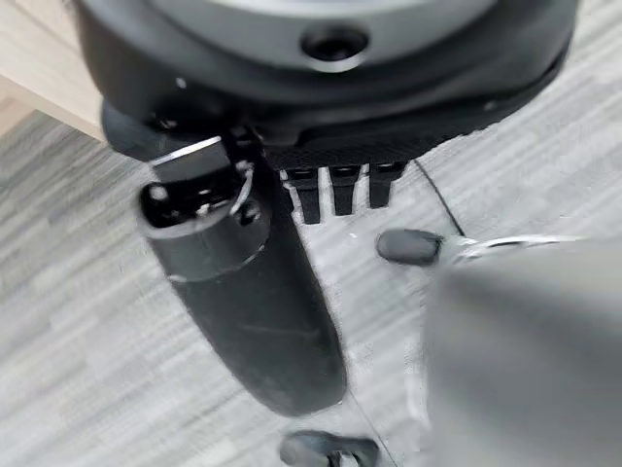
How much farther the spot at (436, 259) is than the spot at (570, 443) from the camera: 42.5 centimeters.
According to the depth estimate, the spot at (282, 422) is 58.3 centimeters from the camera.
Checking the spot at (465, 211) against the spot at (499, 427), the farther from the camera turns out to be the spot at (465, 211).
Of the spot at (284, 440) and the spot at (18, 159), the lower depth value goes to the spot at (284, 440).
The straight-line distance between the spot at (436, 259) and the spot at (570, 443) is 44.7 centimeters.
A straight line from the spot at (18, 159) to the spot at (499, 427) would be 104.9 centimeters long.
